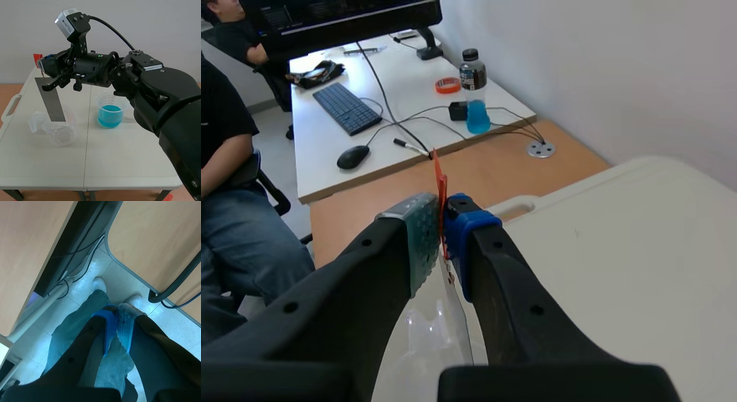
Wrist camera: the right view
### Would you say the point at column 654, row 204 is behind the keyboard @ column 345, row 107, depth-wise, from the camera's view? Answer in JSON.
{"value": false}

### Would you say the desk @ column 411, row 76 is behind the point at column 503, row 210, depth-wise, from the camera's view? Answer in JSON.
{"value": true}

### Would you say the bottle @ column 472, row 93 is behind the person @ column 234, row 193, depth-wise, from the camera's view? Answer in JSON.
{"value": false}

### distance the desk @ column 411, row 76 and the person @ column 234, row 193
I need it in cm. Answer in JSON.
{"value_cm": 74.0}

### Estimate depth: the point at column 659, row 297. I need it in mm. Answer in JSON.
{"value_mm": 313}

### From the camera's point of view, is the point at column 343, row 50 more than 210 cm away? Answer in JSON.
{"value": false}

